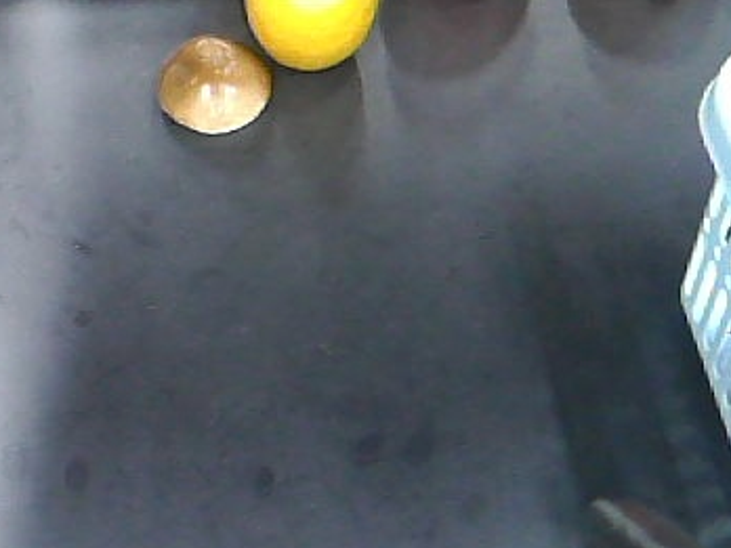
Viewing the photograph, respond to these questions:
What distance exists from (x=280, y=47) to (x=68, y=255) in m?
0.179

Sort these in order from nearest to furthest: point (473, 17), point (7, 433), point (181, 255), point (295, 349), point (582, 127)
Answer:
point (7, 433) → point (295, 349) → point (181, 255) → point (582, 127) → point (473, 17)

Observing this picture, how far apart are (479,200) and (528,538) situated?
20.2 centimetres

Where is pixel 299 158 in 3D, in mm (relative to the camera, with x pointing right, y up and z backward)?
(-39, 67, -617)

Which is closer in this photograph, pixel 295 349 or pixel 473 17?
pixel 295 349

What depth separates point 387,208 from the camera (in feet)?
1.948

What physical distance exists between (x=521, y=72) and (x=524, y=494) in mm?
283

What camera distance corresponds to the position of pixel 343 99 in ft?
2.119

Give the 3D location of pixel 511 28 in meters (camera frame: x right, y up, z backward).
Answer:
(0.090, 0.154, -0.685)

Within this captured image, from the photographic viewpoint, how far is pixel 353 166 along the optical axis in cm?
61.3

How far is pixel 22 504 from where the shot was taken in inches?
18.76

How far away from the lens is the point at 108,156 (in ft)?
2.018

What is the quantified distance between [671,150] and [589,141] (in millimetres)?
45

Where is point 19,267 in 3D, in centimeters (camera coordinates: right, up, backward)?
(-19.1, 0.3, -56.4)

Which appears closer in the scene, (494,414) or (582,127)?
(494,414)

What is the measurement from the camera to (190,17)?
69.0 centimetres

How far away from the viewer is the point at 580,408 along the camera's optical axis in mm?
517

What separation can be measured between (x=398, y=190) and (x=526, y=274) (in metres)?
0.089

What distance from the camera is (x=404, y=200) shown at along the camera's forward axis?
23.56 inches

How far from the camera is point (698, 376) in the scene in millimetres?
528

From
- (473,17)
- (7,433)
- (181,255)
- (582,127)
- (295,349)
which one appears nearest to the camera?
(7,433)

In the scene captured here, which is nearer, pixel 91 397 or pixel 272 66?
pixel 91 397

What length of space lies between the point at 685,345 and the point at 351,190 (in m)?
0.196
